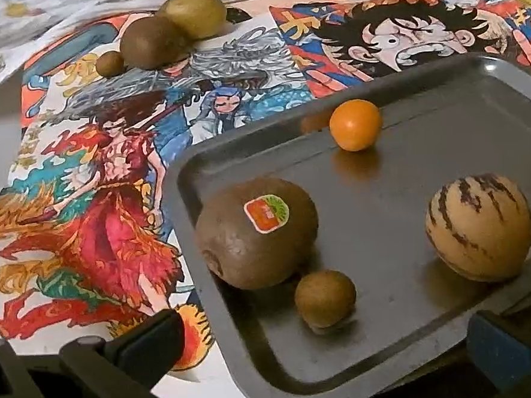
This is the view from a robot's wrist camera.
Reading the image from its top edge downward, does the striped brown fruit @ (476, 219) come before the small orange fruit @ (353, 124)?
=> no
If this photo were mirrored left-to-right, would the striped brown fruit @ (476, 219) then appear to the right of the small orange fruit @ (353, 124)?
=> no
In the camera's view, which way would the striped brown fruit @ (476, 219) need to slide to line up with the small orange fruit @ (353, 124): left or right?
=> left
